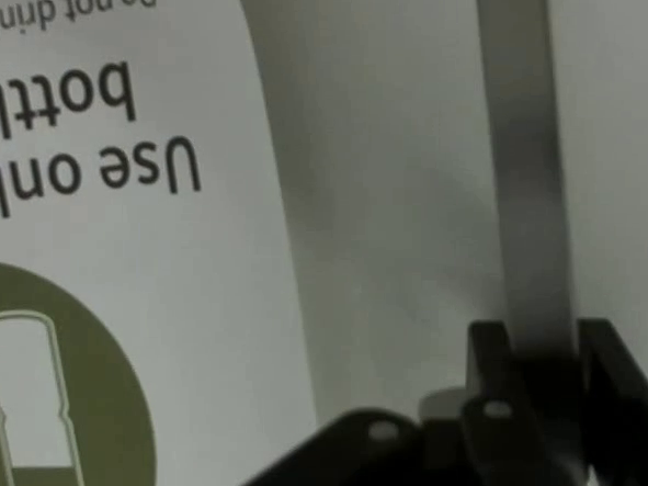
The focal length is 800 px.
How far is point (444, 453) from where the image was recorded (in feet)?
0.400

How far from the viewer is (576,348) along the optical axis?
0.491ft

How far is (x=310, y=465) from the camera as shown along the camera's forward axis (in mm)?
110

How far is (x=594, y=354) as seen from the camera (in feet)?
0.478

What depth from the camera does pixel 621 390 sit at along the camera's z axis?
5.19 inches

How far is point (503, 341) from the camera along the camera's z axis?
0.153m

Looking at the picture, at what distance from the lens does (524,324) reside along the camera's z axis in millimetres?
151
